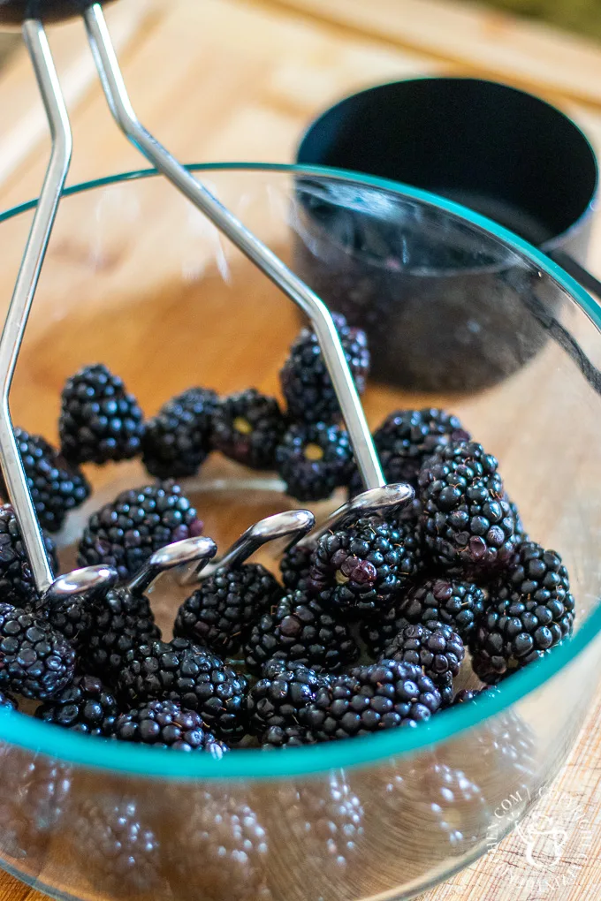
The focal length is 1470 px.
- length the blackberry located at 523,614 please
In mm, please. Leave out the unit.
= 27
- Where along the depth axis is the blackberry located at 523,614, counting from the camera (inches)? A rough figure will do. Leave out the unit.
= 11
